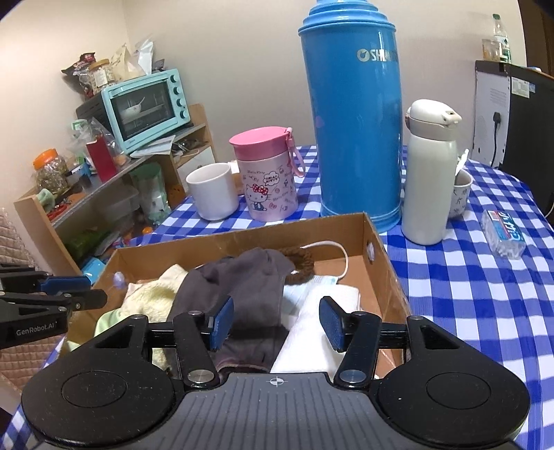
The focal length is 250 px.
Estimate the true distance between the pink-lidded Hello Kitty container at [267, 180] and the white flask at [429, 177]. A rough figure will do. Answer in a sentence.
In the real scene, the pink-lidded Hello Kitty container at [267, 180] and the white flask at [429, 177] are separated by 23 centimetres, point to point.
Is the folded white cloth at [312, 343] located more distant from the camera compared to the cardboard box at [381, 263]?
No.
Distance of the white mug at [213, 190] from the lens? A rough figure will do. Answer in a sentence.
Measured from the camera, the white mug at [213, 190] is 42 centimetres away.
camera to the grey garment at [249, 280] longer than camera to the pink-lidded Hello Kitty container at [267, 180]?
No.
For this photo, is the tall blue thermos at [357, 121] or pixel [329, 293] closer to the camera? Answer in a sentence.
Checking the tall blue thermos at [357, 121] against pixel [329, 293], the one with less depth is pixel [329, 293].
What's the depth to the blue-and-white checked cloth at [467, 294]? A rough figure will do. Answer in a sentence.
Along the camera's viewing axis, the blue-and-white checked cloth at [467, 294] is 24 centimetres out.
